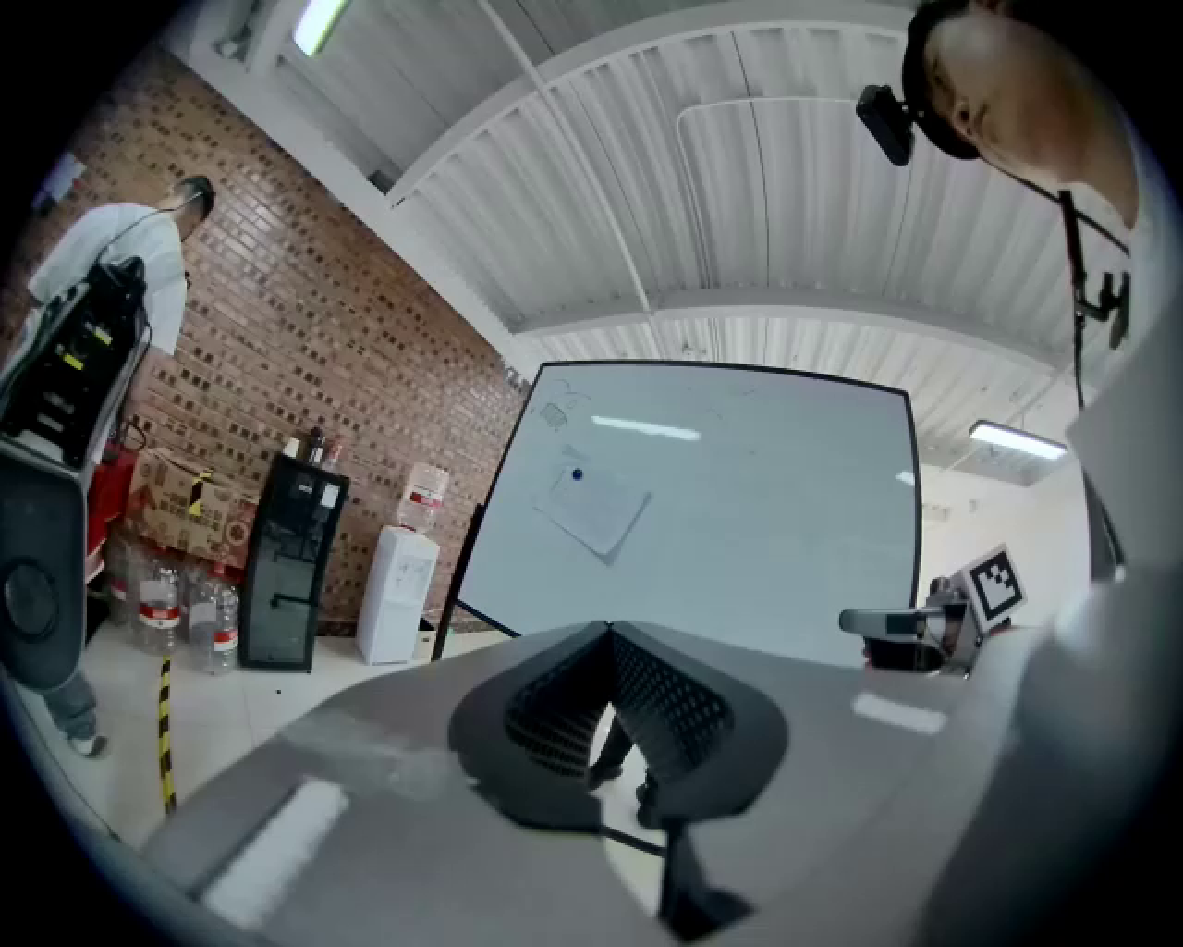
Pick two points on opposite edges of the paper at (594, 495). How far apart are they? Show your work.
Real span ≈ 19.8 cm
Opposite edges: (570, 534), (610, 472)
Span in pixels = √((610 − 570)² + (534 − 472)²) = 74 px
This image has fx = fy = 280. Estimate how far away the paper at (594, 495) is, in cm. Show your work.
Distance from the camera = focal length × real span ÷ span in pixels = 280 × 19.8 ÷ 74 = 74.9 cm
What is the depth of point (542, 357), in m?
2.56
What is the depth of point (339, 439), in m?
1.31
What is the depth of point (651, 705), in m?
0.07
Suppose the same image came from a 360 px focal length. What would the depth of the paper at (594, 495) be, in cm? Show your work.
Distance from the camera = focal length × real span ÷ span in pixels = 360 × 19.8 ÷ 74 = 96.3 cm
